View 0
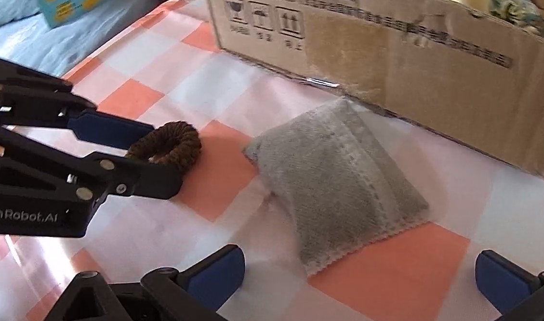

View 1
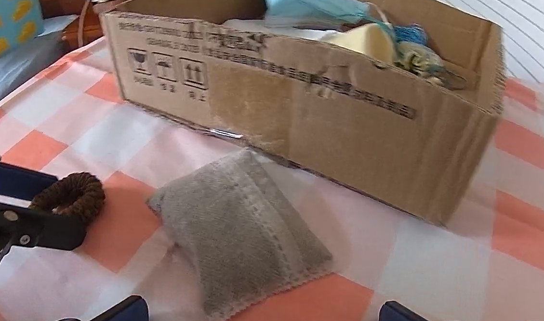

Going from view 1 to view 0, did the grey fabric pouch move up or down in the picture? up
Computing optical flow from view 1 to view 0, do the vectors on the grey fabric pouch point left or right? right
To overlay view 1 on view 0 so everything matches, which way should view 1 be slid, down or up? up
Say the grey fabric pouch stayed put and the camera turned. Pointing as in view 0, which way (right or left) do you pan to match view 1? right
